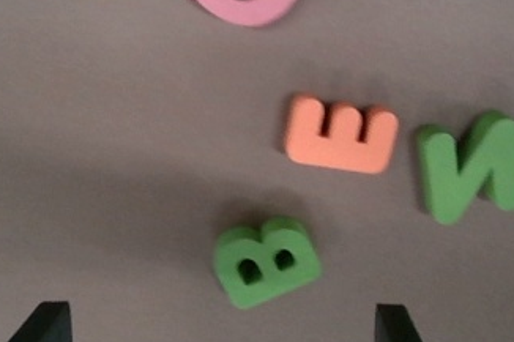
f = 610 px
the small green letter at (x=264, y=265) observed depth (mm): 195
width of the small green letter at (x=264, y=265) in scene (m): 0.031
